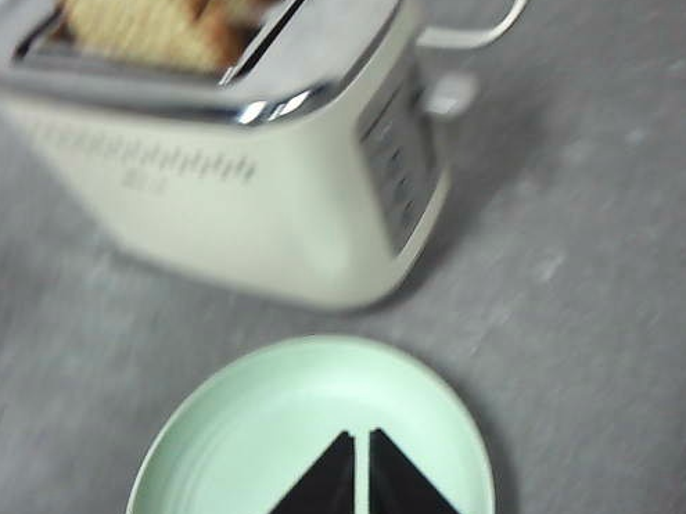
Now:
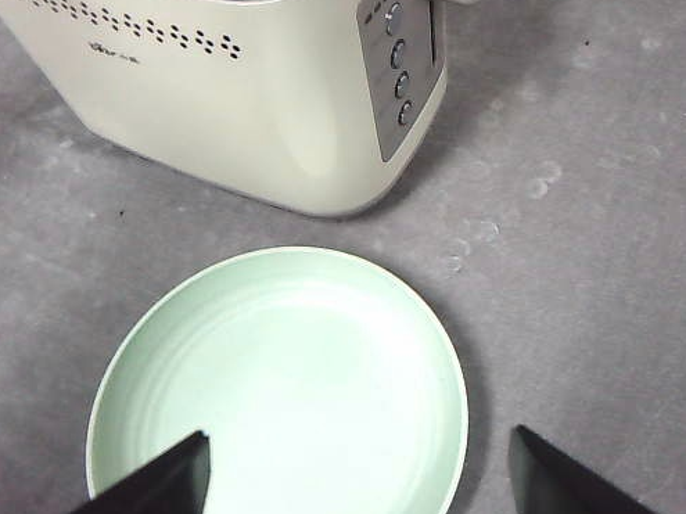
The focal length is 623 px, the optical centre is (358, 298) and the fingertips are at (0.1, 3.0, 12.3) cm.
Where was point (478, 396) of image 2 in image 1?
[503, 475]
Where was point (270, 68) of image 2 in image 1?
[281, 187]
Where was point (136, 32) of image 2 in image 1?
[163, 165]
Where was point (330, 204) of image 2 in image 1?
[347, 298]
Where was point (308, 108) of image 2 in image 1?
[318, 217]
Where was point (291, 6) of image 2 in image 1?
[294, 135]
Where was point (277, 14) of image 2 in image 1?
[283, 142]
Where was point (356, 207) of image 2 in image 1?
[372, 298]
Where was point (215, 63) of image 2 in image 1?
[233, 186]
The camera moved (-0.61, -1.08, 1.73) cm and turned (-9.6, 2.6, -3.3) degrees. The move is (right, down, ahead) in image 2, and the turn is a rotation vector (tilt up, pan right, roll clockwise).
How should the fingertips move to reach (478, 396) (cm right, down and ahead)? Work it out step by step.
Match in image 1: (503, 475)
Lens distortion: small
With the camera's turn undone = (503, 475) rotated by (9.6, -2.6, 3.3) degrees = (462, 372)
Shift in y = 372 - 396 = -24 px
Pixels from centre = 372 - 298 = 74 px
Depth = (focal length · move down - pixels from centre · move ahead) / shift = (623 · (-1.08) - 74 · 1.73) / (-24) = (-672.84 - 128.02) / (-24) = -800.86 / (-24) = 33.4 cm
Right of the camera = (x - centre x) · depth / focal length = (478 - 358) · 33.4 / 623 = 6.4 cm
Down from the camera = (y - centre y) · depth / focal length = (396 - 298) · 33.4 / 623 = 5.3 cm
Offset = (right, down, depth) - fingertips = (6.4, 5.3, 33.4) - (0.1, 3.0, 12.3) = (6.3, 2.3, 21.1) cm
Between the fingers? no
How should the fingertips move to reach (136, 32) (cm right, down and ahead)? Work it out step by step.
Match in image 1: (163, 165)
Lens distortion: small
With the camera's turn undone = (163, 165) rotated by (9.6, -2.6, 3.3) degrees = (132, 35)
Shift in x = 132 - 136 = -4 px, too small to triangulate
Depth ≈ 29.5 cm
Right of the camera = (x - centre x) · depth / focal length = (136 - 358) · 29.5 / 623 = -10.5 cm
Down from the camera = (y - centre y) · depth / focal length = (32 - 298) · 29.5 / 623 = -12.6 cm
Offset = (right, down, depth) - fingertips = (-10.5, -12.6, 29.5) - (0.1, 3.0, 12.3) = (-10.6, -15.6, 17.2) cm
Between the fingers? no
